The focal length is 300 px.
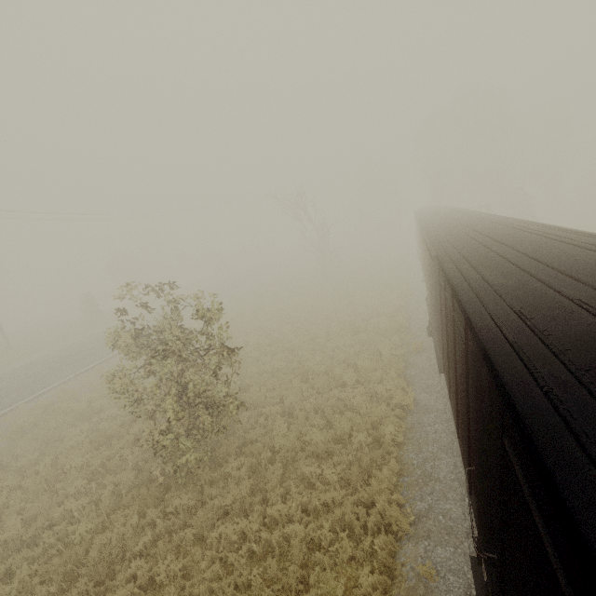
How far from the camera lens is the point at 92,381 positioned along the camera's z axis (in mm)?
16875

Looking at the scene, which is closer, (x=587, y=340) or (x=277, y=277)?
(x=587, y=340)

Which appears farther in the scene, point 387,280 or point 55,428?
point 387,280

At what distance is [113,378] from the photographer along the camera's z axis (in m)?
8.55

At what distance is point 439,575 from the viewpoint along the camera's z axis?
5332mm

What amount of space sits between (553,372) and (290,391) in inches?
408

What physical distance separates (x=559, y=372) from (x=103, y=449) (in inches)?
526

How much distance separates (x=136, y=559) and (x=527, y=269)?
10.2m

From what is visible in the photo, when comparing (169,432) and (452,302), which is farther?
(169,432)

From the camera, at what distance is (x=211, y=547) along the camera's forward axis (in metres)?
7.00

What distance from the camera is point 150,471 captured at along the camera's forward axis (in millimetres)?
8031

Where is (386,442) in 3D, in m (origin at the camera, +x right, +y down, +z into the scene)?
(2.53, 4.17, 8.58)

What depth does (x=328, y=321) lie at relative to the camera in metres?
19.1

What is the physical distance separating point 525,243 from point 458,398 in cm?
353

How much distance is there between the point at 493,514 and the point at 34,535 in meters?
11.0

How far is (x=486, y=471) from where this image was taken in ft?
12.0

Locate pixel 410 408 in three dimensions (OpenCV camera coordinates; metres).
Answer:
(3.62, 3.56, 9.62)

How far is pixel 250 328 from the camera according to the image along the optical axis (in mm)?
20203

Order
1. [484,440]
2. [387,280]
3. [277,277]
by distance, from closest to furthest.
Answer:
1. [484,440]
2. [387,280]
3. [277,277]

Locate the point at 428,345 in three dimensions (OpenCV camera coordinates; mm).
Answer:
(5900, 2163, 13438)

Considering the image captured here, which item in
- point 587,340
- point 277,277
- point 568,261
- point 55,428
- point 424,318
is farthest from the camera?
point 277,277
